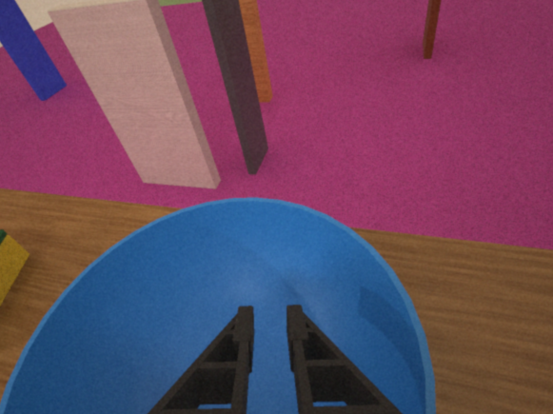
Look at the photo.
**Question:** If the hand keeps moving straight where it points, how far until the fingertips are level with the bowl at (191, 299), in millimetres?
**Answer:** 60mm

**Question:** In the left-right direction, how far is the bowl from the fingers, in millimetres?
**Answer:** left: 50mm

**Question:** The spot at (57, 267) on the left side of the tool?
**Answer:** yes

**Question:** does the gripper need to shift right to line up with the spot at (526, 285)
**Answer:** yes

